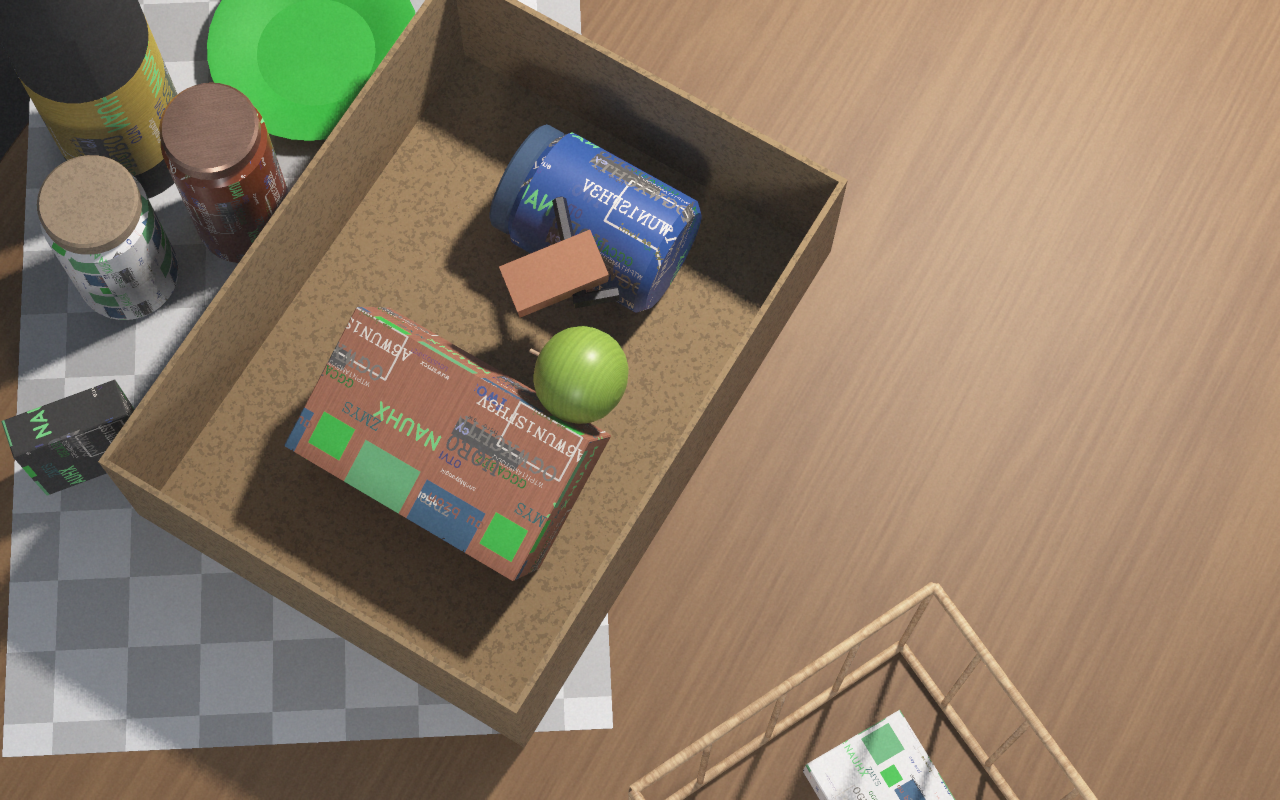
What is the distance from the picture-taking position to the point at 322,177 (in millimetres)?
1439

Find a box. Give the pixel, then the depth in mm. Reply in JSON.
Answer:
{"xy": [446, 441], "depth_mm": 1395}

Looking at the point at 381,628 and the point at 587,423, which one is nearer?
the point at 381,628

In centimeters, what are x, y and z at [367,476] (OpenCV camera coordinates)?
(-17.3, 4.8, 140.6)

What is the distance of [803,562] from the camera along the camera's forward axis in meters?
1.460

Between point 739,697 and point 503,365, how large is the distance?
10.80 inches

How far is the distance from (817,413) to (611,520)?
158mm

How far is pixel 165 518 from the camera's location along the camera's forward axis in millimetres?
1409

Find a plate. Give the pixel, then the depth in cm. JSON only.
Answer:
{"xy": [302, 56], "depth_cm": 156.9}

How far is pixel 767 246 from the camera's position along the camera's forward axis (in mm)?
1527

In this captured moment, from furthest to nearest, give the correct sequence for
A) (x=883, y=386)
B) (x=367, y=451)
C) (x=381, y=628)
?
(x=883, y=386) → (x=367, y=451) → (x=381, y=628)

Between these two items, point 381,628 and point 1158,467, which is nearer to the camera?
point 381,628

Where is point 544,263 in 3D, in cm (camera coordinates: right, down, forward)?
(-6.0, -8.6, 139.4)

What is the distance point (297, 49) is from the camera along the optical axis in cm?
157.1

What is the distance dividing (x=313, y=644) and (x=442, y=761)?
0.375 ft

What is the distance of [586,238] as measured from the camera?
139.5cm

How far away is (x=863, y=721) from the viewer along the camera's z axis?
4.681 ft

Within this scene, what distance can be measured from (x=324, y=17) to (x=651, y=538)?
0.449 meters

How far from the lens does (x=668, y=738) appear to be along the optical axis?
1422mm
